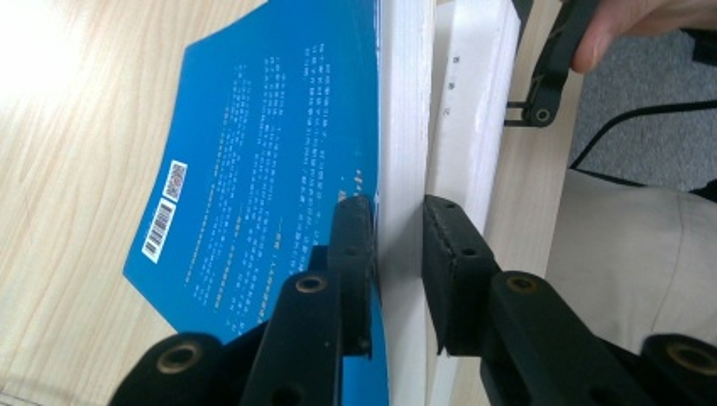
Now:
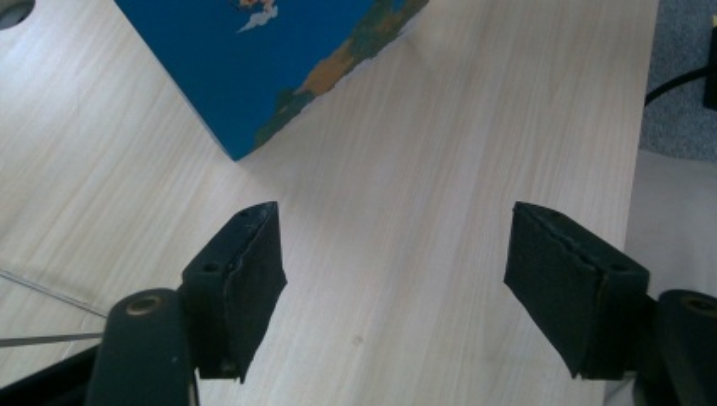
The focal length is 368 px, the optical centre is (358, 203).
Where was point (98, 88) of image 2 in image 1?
[44, 195]
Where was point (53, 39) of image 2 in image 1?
out of view
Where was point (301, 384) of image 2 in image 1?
out of view
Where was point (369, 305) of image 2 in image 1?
hidden
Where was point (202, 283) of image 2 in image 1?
on the gripper
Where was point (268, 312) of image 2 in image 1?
on the gripper
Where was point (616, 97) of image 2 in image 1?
[540, 162]
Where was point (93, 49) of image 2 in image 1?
[33, 153]
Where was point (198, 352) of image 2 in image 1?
on the gripper
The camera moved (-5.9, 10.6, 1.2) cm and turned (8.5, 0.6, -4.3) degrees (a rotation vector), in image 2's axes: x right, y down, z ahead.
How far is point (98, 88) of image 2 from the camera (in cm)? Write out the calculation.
In image 1: (44, 195)
Lens distortion: small
Without the rotation = (44, 195) rotated by (-8.5, -0.6, 4.3) degrees = (36, 226)
Disparity in y = 226 - 88 = 138 px
Pixels from centre = 226 - 203 = 23 px
Depth = (focal length × move down - pixels from centre × move ahead) / disparity = (368 × 10.6 - 23 × 1.2) / 138 = (3900.8 - 27.6) / 138 = 3873.2 / 138 = 28.1 cm
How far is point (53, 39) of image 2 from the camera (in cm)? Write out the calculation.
In image 1: out of view, so can't triangulate
Estimated depth ≈ 29.4 cm
